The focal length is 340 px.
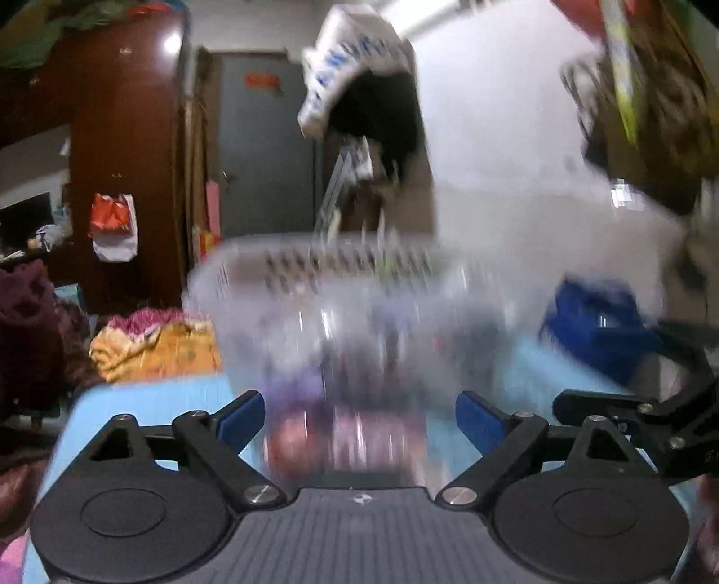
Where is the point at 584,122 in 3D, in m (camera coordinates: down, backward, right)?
(-0.350, -0.416, 0.401)

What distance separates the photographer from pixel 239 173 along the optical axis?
222.7cm

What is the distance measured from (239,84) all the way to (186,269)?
4.817 feet

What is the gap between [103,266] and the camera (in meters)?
1.736

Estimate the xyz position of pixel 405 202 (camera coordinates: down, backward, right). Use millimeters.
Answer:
(-507, -1379, 199)

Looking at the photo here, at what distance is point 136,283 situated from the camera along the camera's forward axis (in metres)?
1.880

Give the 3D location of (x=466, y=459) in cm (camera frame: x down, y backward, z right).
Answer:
(11.1, -23.9, 8.4)

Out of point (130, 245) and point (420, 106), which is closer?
point (420, 106)

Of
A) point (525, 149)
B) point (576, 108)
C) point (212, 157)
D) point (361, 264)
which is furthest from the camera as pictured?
point (212, 157)

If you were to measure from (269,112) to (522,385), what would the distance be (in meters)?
2.586

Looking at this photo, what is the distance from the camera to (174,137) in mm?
1707

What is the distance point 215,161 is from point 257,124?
430 mm

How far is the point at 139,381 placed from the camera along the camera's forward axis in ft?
2.376

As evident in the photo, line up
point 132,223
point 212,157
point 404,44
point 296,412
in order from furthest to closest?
point 212,157
point 132,223
point 404,44
point 296,412

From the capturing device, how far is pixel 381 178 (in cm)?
129.3

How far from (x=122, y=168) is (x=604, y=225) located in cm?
243.8

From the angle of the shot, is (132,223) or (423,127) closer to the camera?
(423,127)

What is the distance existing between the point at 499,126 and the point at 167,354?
119.0 centimetres

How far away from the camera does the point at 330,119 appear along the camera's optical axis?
3.348ft

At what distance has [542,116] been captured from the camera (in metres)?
0.678

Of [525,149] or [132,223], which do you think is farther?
[132,223]

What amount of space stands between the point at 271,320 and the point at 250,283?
166 millimetres

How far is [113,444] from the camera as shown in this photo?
0.072 meters
